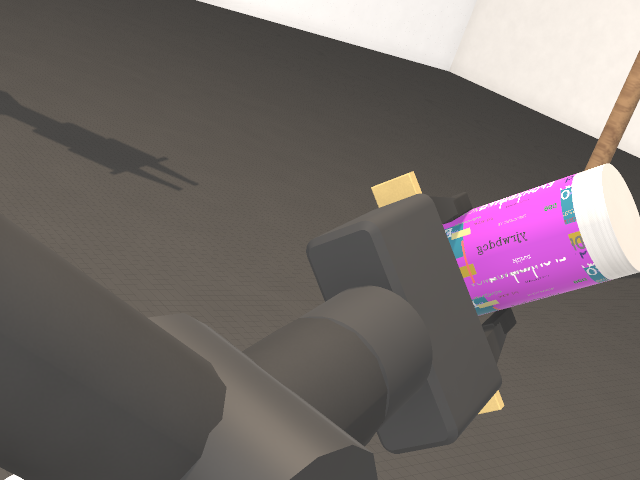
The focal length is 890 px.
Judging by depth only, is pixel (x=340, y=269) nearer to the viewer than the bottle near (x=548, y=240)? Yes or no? Yes.
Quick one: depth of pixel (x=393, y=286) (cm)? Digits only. 35.8
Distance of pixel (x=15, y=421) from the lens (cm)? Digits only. 20.8
